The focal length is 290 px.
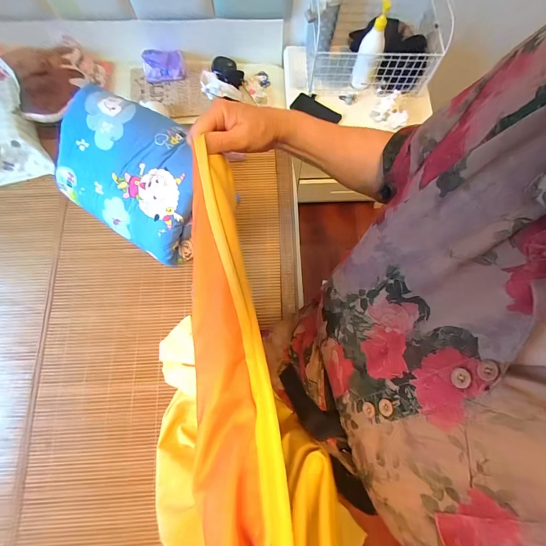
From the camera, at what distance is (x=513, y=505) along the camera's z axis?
169 mm

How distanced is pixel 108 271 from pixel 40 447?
49.2 centimetres

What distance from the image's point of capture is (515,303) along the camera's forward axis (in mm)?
164

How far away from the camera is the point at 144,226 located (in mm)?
725

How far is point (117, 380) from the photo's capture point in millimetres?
789

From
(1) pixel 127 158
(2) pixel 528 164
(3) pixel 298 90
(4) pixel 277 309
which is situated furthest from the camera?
(3) pixel 298 90

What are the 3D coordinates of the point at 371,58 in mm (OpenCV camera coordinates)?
(289, -628, 834)

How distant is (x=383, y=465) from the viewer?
23.7 centimetres

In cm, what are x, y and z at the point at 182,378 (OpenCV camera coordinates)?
(-20.1, 23.5, 63.7)

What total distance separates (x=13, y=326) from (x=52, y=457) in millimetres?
382

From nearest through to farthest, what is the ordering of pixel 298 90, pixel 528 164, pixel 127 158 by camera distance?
pixel 528 164 < pixel 127 158 < pixel 298 90

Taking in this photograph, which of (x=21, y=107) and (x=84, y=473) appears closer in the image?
(x=84, y=473)

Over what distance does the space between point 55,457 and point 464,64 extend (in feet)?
5.438

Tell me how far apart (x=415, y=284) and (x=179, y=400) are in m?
0.654

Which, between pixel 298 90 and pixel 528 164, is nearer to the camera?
pixel 528 164

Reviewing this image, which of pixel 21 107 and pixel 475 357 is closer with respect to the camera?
pixel 475 357

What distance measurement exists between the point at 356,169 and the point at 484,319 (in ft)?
0.929

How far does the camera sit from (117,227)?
760mm

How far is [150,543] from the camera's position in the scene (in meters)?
0.703

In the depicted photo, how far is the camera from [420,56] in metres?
0.824

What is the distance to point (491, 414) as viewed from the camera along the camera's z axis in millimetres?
170

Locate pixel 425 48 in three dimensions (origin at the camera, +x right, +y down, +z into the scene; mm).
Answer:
(488, -718, 911)

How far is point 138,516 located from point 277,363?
60.4cm
